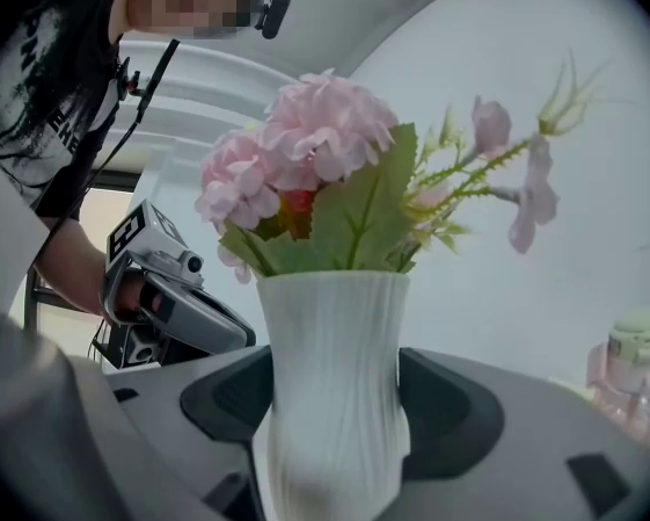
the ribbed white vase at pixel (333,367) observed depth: 6 cm
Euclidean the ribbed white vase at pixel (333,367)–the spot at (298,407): 3 cm
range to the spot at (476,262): 34 cm
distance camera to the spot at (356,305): 6 cm
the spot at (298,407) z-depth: 6 cm
